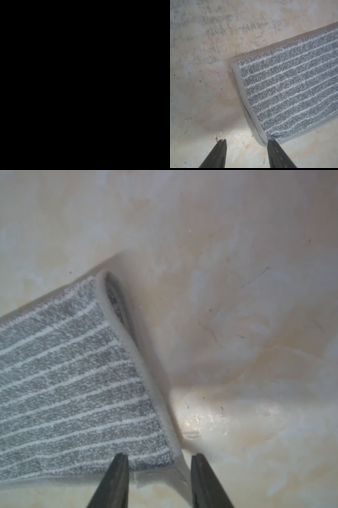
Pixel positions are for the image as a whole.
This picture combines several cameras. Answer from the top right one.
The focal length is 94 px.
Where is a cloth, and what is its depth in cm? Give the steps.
Position in the image: (310, 90)
Edges: (302, 38), (330, 117)
Apparent span = √((330 - 302)² + (117 - 38)²) = 84 px
Real span ≈ 12.6 cm
Distance from the camera = focal length × real span / apparent span = 94 × 12.6 / 84 = 14.1 cm
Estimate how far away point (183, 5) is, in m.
0.11
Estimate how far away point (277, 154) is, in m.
0.07
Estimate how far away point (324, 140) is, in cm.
15.6
